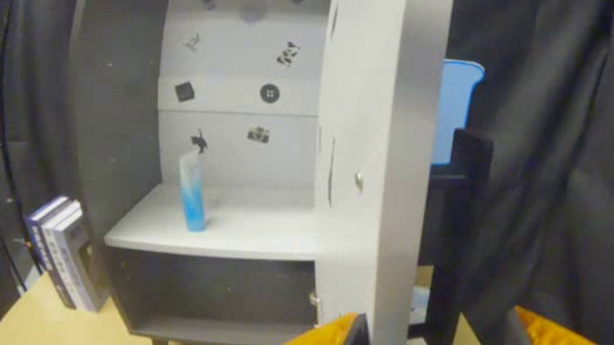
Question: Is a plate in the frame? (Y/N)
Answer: N

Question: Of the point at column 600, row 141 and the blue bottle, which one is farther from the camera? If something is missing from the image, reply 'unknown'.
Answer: The point at column 600, row 141

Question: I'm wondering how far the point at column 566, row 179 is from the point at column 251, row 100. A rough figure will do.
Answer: Approximately 796 mm

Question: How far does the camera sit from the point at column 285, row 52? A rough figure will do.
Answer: Approximately 704 mm

